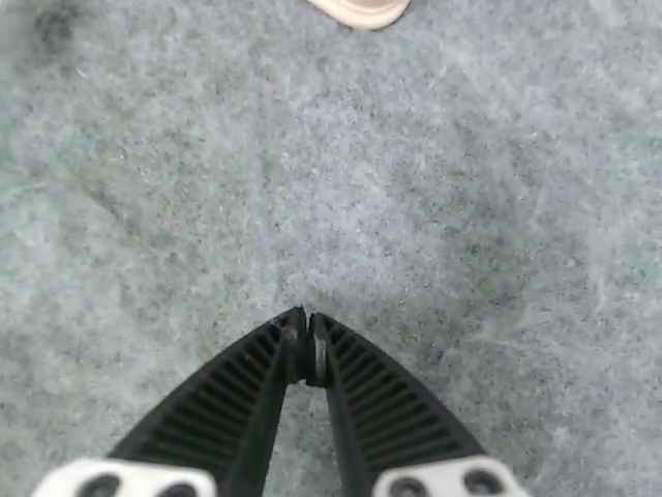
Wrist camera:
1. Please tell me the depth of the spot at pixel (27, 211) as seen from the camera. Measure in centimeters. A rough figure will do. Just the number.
14
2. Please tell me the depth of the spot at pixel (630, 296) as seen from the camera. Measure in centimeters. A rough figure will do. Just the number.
18
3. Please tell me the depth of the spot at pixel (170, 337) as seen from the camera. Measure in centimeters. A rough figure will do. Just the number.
14
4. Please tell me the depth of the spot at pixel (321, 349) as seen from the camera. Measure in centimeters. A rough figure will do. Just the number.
11
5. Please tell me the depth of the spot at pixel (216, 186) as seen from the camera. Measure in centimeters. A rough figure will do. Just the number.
15
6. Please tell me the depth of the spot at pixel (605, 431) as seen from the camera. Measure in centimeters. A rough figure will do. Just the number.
17
